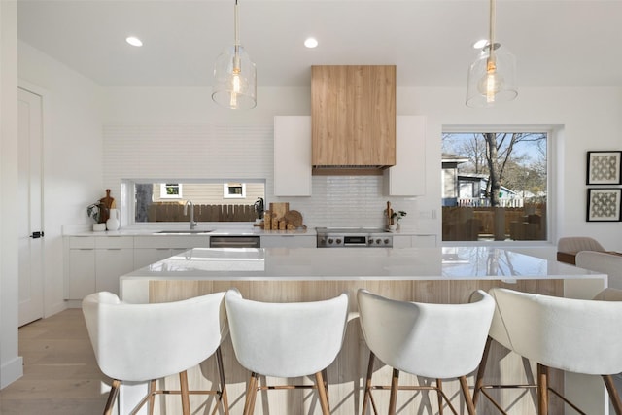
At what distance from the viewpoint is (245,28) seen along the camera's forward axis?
266 centimetres

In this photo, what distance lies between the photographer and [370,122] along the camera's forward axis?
336 centimetres

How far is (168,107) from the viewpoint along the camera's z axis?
3.97 metres

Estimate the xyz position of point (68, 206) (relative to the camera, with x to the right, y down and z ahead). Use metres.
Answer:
(-2.80, -0.01, 3.43)

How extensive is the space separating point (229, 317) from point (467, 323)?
0.91 m

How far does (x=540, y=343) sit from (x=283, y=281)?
110cm

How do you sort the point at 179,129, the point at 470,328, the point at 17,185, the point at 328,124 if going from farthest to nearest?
the point at 179,129, the point at 328,124, the point at 17,185, the point at 470,328

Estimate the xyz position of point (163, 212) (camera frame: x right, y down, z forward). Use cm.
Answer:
(-208, 7, 418)

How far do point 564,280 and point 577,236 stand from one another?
3.19 metres

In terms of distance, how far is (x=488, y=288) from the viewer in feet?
5.03

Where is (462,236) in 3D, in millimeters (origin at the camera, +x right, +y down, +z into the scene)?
(2128, 411, 4172)

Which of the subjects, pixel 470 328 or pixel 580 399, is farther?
pixel 580 399

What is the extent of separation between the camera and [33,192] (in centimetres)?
304

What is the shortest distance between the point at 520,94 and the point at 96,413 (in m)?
5.39

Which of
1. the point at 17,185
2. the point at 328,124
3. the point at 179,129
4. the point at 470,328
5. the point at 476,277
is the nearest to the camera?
the point at 470,328

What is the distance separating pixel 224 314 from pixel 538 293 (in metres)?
1.59

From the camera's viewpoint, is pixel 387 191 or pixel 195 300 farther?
pixel 387 191

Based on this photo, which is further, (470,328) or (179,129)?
(179,129)

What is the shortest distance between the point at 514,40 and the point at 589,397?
2.95m

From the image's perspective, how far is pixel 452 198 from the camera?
4.17 meters

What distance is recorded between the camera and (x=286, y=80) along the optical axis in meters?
3.76

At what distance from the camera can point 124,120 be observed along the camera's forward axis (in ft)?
13.0

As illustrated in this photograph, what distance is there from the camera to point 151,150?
3.97 meters
